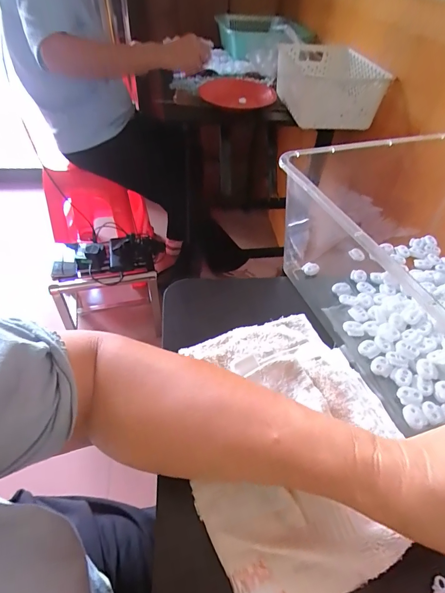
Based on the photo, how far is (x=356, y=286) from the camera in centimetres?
43.4

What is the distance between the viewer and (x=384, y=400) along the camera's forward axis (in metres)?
0.318

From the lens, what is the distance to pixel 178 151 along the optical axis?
1069mm

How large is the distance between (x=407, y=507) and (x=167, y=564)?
0.223m

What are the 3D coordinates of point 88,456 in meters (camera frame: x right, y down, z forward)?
(-0.241, 0.287, 0.625)

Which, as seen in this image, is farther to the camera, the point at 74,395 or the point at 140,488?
the point at 140,488

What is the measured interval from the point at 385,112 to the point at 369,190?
0.190m

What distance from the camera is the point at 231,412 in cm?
23.7

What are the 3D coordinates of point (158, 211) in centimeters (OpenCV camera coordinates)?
(-31.1, -41.3, 169.5)

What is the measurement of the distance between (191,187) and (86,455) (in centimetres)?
95.2

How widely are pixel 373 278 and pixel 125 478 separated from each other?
561 mm

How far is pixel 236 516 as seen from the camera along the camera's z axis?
239 mm

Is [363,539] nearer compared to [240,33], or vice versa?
[363,539]

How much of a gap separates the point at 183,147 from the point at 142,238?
308 mm

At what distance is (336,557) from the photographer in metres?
0.227

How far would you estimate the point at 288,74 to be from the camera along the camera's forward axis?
100.0cm

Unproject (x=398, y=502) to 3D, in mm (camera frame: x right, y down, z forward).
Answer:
(96, 112, 190)

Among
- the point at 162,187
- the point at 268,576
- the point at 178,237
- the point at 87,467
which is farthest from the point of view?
the point at 178,237

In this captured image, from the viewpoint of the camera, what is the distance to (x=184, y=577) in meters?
0.303

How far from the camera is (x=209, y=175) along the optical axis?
1.171 m

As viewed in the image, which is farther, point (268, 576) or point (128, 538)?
point (128, 538)

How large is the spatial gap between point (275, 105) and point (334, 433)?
905 millimetres

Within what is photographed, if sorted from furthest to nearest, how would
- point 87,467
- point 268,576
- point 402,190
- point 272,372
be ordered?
1. point 402,190
2. point 87,467
3. point 272,372
4. point 268,576
